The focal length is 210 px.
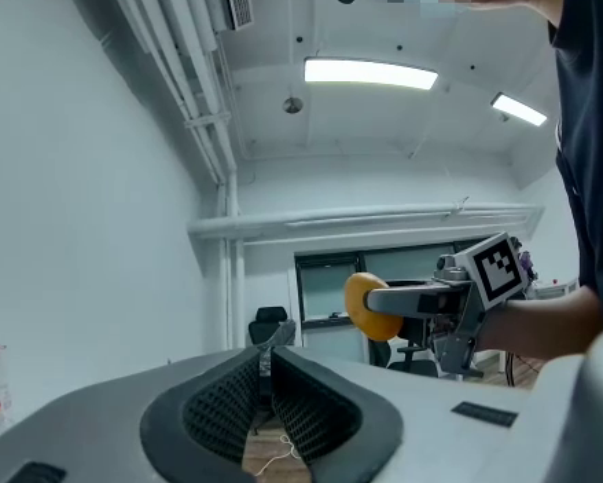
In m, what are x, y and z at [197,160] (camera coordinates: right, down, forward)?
(-1.373, -1.113, 2.448)

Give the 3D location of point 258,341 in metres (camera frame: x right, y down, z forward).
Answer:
(-0.445, 1.115, 2.112)

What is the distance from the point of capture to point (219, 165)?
90.29 inches

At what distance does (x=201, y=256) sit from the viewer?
7.904ft

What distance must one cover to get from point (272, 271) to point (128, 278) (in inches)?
66.02

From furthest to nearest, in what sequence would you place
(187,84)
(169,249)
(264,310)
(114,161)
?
(264,310) > (169,249) > (187,84) > (114,161)

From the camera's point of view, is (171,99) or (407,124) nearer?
(171,99)

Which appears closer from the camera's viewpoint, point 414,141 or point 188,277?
point 188,277

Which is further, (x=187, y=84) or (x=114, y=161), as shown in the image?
(x=187, y=84)

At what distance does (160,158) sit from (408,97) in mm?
3117

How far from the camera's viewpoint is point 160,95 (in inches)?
58.37

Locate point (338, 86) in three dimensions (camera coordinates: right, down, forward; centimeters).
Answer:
(50.2, -184.8, 217.5)

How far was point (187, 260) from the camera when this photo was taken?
2020 millimetres

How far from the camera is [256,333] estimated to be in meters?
2.148

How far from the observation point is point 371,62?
1.417 metres

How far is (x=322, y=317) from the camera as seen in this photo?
2.754m

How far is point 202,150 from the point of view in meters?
1.965

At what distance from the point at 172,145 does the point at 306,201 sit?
5.756 feet

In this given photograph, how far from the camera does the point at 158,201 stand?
5.007 feet

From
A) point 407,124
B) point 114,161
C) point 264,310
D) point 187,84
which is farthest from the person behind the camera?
point 407,124

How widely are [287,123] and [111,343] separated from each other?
3014 millimetres

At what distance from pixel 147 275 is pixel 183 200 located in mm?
1033

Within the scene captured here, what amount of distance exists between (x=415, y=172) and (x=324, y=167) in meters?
1.530
